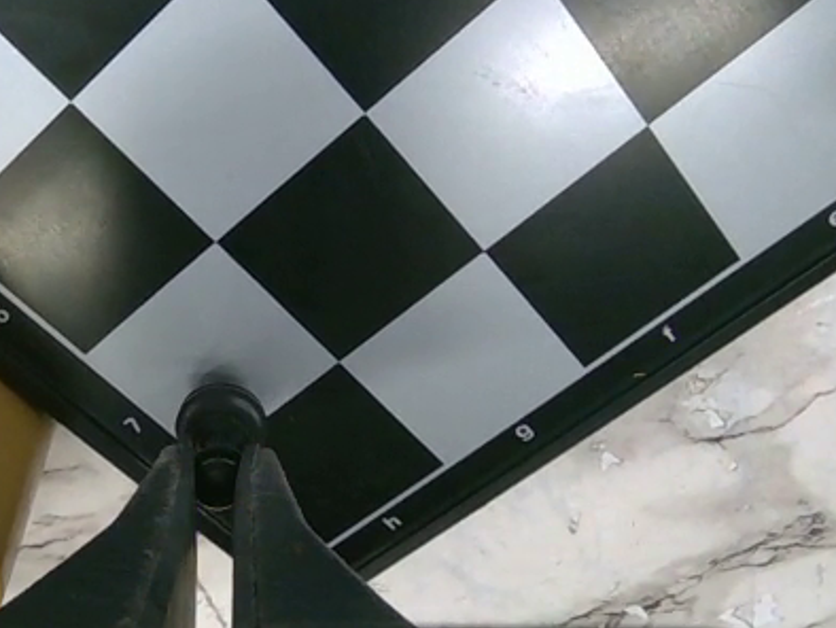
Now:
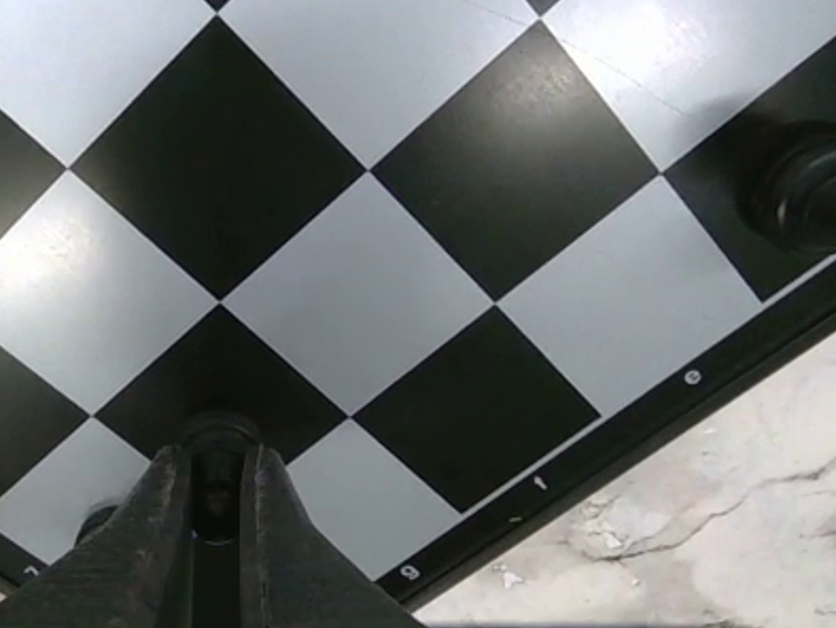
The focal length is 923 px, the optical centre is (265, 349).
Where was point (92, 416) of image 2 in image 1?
[215, 244]
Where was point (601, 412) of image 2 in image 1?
[740, 254]
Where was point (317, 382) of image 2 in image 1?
[454, 211]
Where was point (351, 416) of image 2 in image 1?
[485, 251]
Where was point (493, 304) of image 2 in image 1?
[645, 126]
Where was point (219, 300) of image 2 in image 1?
[364, 110]
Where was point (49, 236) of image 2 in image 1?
[196, 28]
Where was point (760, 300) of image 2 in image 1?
out of view
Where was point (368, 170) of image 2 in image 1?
out of view
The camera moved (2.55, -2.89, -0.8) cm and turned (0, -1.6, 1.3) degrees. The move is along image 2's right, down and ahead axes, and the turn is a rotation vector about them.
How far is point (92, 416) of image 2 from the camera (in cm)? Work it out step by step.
Match in image 1: (215, 244)
Lens distortion: small
Without the rotation = (215, 244) rotated by (0, 1.6, -1.3) degrees = (238, 245)
Shift in y = 245 - 416 = -171 px
Pixels from centre = 245 - 349 = -104 px
Depth = (focal length * move down - pixels from centre * move ahead) / shift = (923 * (-2.89) - (-104) * (-0.8)) / (-171) = (-2667.47 - 83.2) / (-171) = -2750.67 / (-171) = 16.1 cm
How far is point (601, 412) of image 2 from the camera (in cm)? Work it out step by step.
Match in image 1: (740, 254)
Lens distortion: small
Without the rotation = (740, 254) rotated by (0, 1.6, -1.3) degrees = (771, 241)
Shift in y = 241 - 412 = -171 px
Pixels from centre = 241 - 349 = -108 px
Depth = (focal length * move down - pixels from centre * move ahead) / shift = (923 * (-2.89) - (-108) * (-0.8)) / (-171) = (-2667.47 - 86.4) / (-171) = -2753.87 / (-171) = 16.1 cm
